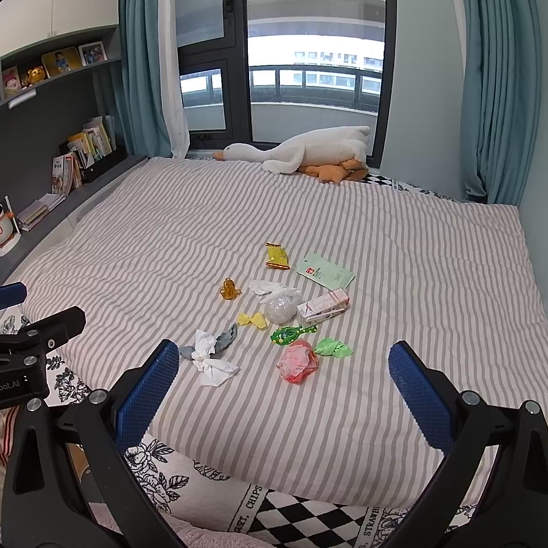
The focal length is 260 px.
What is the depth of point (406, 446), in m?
0.355
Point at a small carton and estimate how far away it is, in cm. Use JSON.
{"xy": [323, 307], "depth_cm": 56.4}
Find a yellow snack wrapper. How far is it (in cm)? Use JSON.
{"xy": [276, 256], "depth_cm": 70.2}
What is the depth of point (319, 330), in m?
0.576
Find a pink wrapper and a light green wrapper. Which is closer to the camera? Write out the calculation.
Pink wrapper: at (297, 361), depth ≈ 45.0 cm
Light green wrapper: at (334, 348), depth ≈ 52.3 cm
Compare the depths: 45.0 < 52.3
Closer to the camera: pink wrapper
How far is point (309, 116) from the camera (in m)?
1.226
